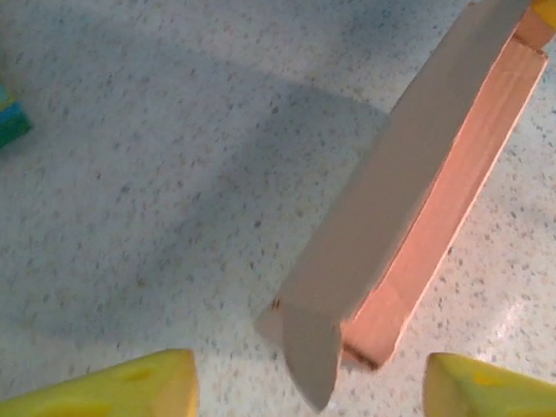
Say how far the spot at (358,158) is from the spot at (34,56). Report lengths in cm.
19.8cm
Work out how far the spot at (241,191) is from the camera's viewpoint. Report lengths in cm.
27.3cm
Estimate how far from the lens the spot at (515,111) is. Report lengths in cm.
19.6cm
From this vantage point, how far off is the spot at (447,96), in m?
0.171m
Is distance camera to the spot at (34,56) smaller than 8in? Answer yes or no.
no
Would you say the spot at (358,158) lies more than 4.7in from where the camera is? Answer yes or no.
yes
